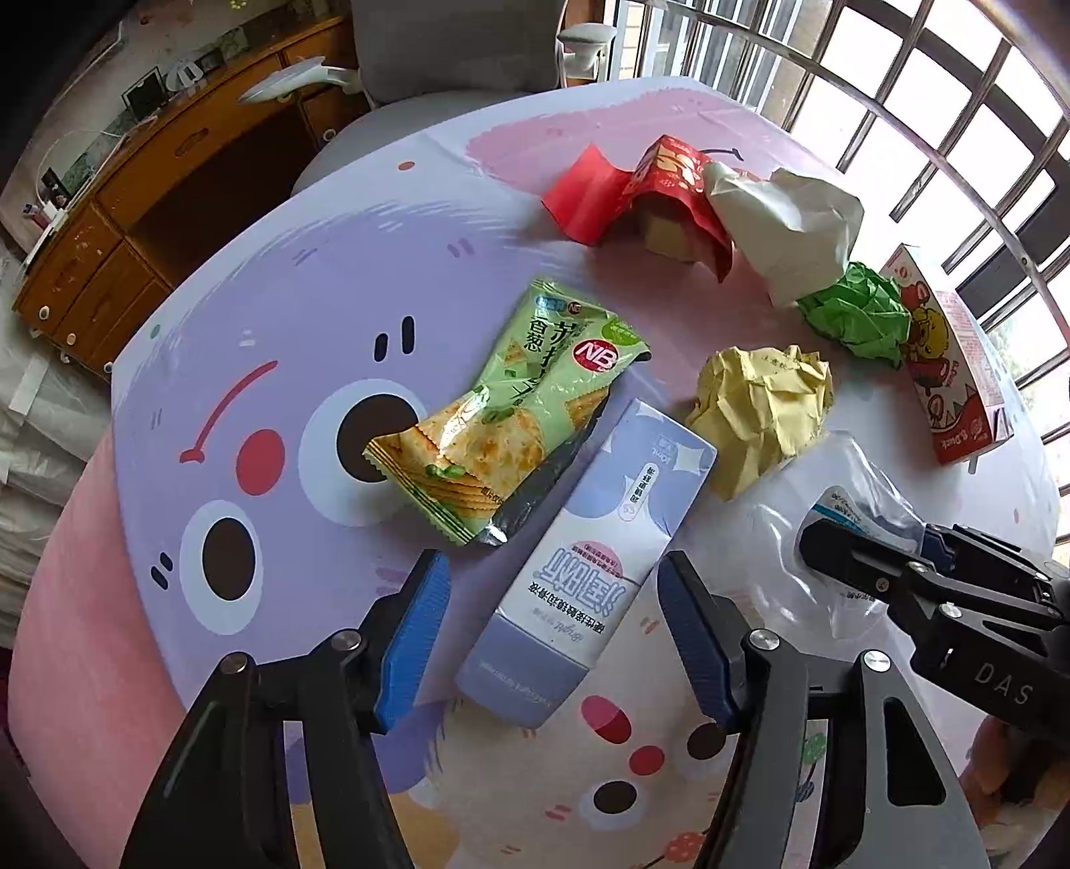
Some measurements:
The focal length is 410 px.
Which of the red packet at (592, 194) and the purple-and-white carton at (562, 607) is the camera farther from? The red packet.
